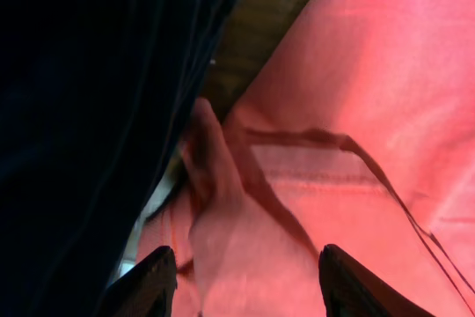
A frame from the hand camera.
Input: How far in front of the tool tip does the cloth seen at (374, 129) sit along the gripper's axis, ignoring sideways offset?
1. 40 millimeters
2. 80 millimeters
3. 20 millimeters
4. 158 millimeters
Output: 2.
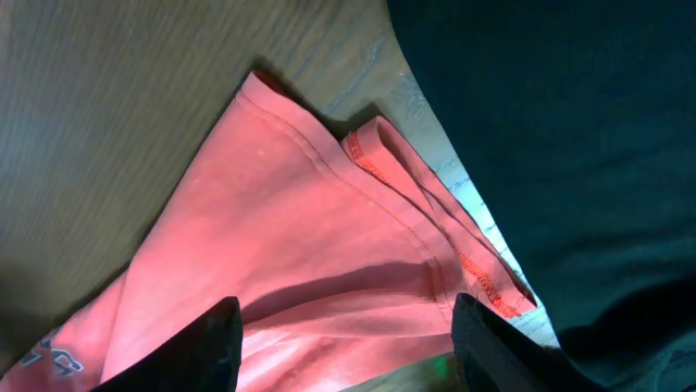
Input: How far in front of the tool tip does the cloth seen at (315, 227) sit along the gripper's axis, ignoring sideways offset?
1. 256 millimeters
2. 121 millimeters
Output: 2.
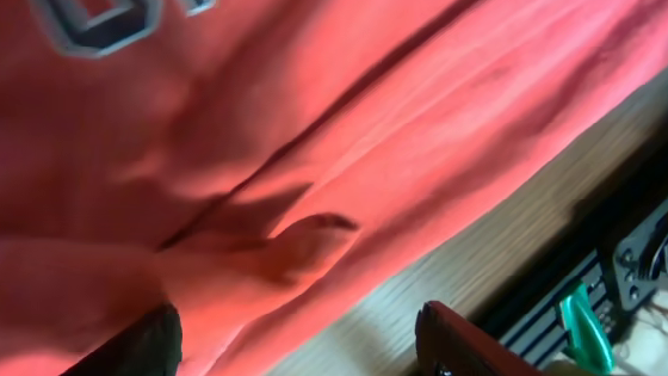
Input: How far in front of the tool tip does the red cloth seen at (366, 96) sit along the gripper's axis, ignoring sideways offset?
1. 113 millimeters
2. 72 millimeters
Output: 2.
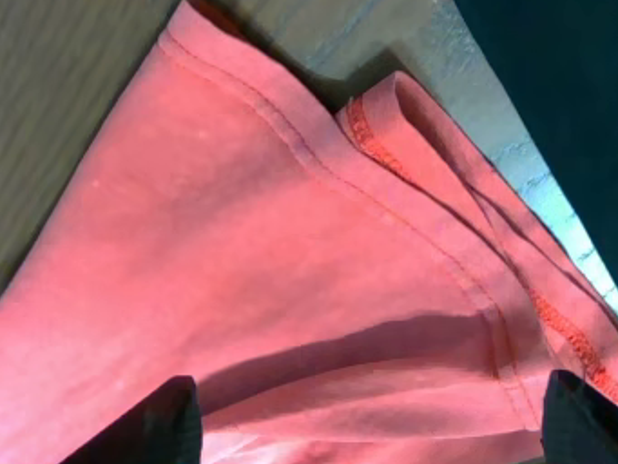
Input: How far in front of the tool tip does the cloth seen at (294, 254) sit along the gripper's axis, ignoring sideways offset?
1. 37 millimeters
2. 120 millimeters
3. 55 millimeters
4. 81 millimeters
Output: 2.
